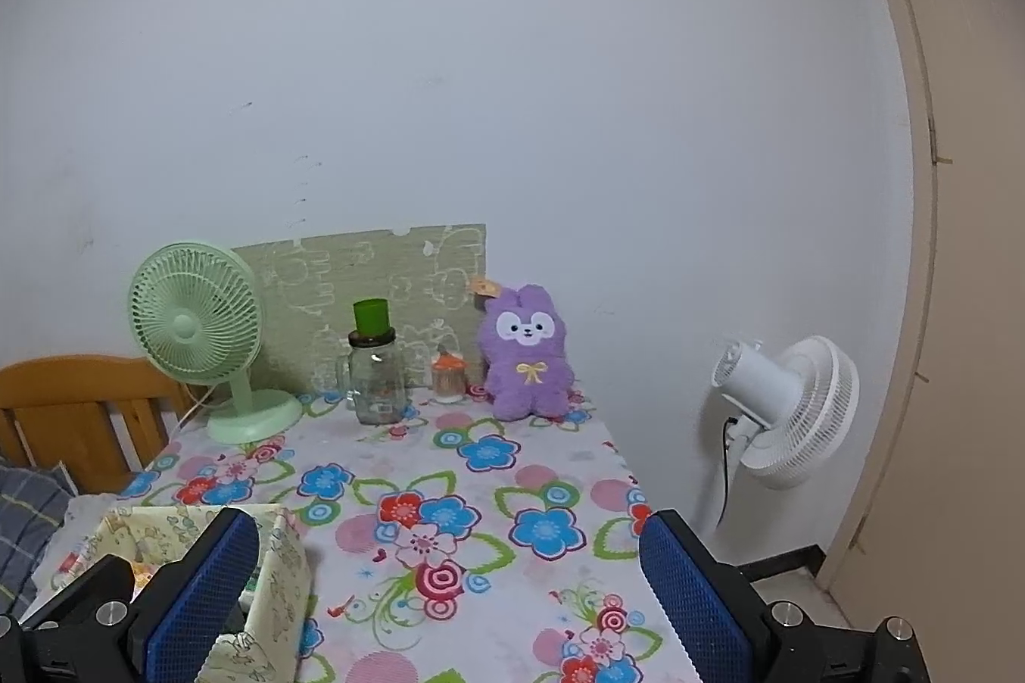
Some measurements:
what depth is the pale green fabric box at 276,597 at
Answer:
30.3 cm
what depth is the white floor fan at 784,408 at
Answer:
64.3 cm
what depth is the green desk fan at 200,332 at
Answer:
57.1 cm
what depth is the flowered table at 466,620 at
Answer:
36.8 cm
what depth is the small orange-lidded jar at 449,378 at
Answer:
75.5 cm
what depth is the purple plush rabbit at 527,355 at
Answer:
69.6 cm
